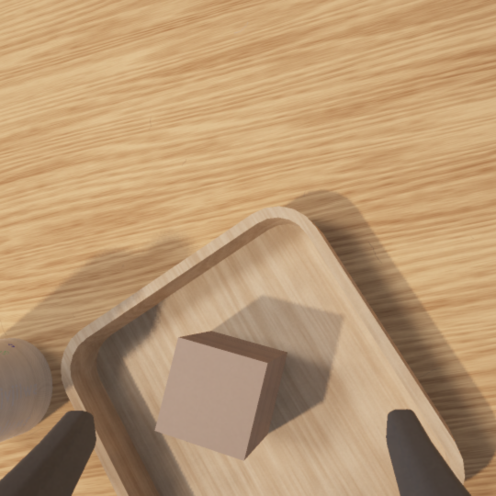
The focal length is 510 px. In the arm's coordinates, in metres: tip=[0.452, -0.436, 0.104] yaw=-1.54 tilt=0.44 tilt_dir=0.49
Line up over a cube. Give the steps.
Cube: at (220, 392)
Spot straight below the gripper: (334, 346)
Offset right in the picture ≈ -0.052 m
Offset up in the picture ≈ -0.018 m
Picture right, in the arm's axes = (cos(yaw), sin(yaw)) = (cos(-1.54), sin(-1.54)) = (0.031, -1.000)
Picture up, in the arm's axes = (-sin(yaw), cos(yaw)) = (1.000, 0.031)
Move = offset right × picture right + offset up × picture up = -0.052 × (0.031, -1.000) + (-0.018) × (1.000, 0.031) = (-0.020, 0.051) m
New position = tip + move = (0.452, -0.436) + (-0.020, 0.051) = (0.432, -0.385) m
Distance to move = √((-0.020)² + 0.051²) = 0.055 m
Lined up before the move (within 0.02 m)? 0.055 ≥ 0.02, so no
